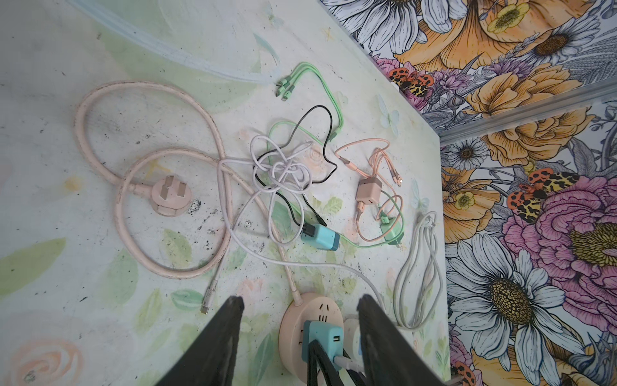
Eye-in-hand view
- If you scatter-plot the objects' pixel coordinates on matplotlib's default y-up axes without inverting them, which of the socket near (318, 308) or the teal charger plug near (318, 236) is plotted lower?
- the teal charger plug
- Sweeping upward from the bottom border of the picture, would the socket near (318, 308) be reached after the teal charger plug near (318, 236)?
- no
